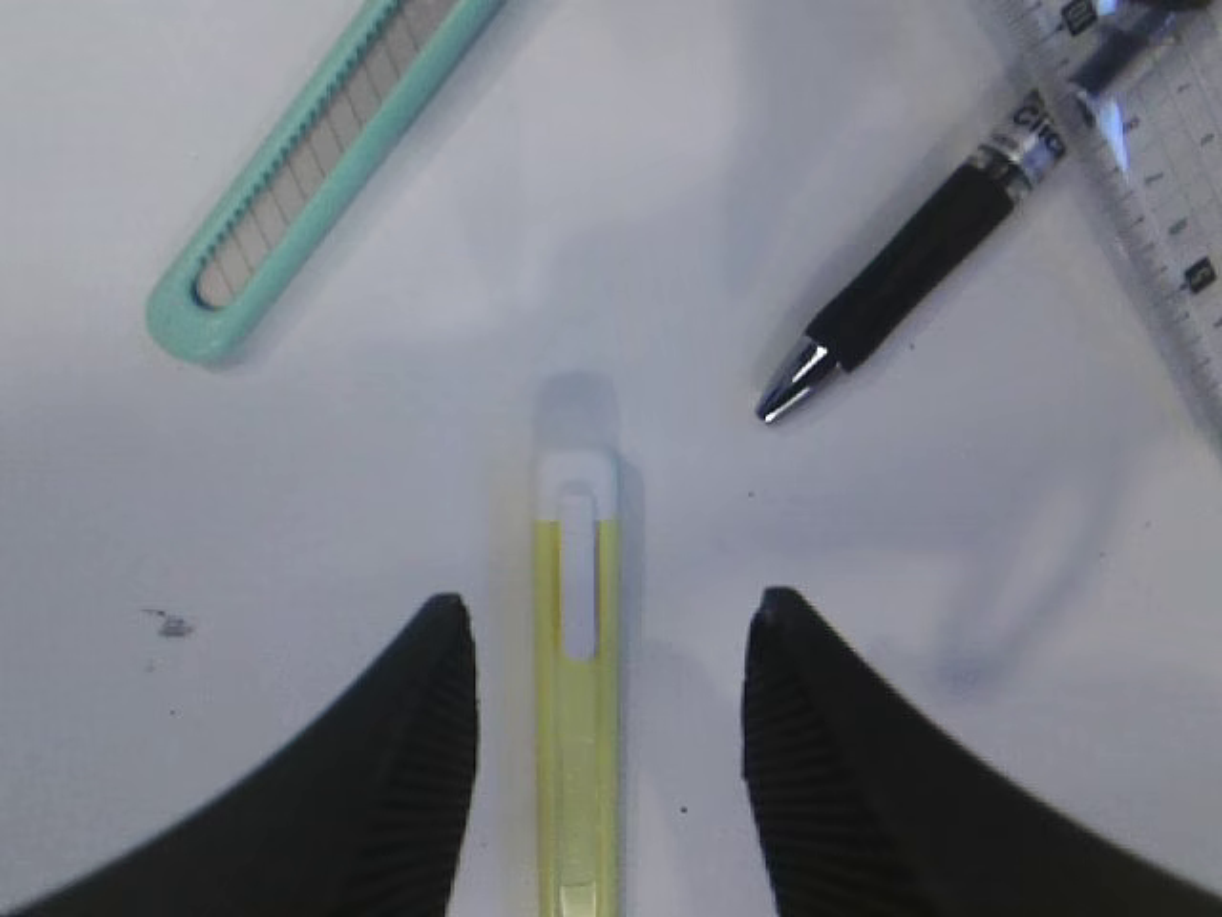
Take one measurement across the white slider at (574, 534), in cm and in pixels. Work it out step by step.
Actual span ≈ 3.6 cm
Endpoints: (566, 653), (581, 451)
Apparent span = √((581 − 566)² + (653 − 451)²) = 203 px
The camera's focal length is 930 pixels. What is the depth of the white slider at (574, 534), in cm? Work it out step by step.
Distance from the camera = focal length × actual span / apparent span = 930 × 3.6 / 203 = 16.5 cm
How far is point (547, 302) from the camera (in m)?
0.165
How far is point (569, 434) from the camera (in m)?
0.169
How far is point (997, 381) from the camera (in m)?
0.172
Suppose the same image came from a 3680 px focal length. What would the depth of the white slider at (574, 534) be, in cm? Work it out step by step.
Distance from the camera = focal length × actual span / apparent span = 3680 × 3.6 / 203 = 65.3 cm
